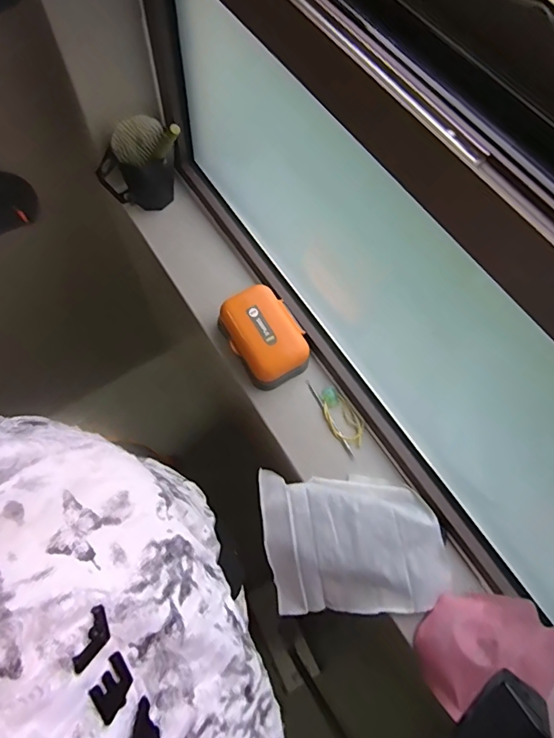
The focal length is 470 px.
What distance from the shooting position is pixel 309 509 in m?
0.549

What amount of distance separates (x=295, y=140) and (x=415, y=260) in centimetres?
22.7

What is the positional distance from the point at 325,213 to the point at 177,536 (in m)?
0.484

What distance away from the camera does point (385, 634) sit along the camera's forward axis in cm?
125.4

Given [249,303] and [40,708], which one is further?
[249,303]

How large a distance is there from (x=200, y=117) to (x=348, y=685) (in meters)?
1.324

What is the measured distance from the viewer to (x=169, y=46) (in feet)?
1.628

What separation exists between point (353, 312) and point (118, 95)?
1.372 ft

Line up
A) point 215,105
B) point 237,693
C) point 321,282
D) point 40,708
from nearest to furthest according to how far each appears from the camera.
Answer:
point 40,708, point 237,693, point 215,105, point 321,282

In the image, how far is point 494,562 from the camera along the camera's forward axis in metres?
0.528

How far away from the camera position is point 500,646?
444mm

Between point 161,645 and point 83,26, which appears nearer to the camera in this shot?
point 161,645

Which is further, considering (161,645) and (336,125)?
(336,125)

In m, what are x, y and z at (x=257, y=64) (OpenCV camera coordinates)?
(-0.024, -0.374, 0.523)

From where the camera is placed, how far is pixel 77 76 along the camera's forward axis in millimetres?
491

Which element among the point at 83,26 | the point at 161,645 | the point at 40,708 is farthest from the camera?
the point at 83,26

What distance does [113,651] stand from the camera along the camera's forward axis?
0.216 metres

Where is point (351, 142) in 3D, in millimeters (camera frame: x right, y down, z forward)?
(99, -304, 589)

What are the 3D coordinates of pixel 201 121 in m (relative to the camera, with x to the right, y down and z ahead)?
(-0.098, -0.326, 0.567)

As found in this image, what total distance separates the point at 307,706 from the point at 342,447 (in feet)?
3.154

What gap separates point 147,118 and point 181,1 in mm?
163

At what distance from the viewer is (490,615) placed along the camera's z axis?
0.494m

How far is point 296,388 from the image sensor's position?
0.610 m
